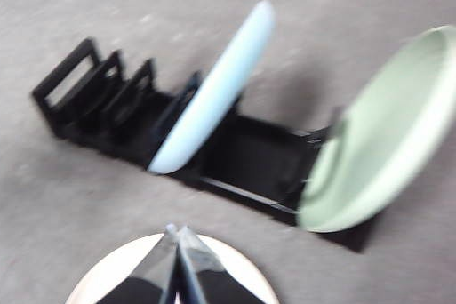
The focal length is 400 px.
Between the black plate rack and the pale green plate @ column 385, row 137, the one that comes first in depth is the pale green plate.
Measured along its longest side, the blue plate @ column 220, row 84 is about 0.179 metres.
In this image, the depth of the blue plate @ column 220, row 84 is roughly 0.316 metres.
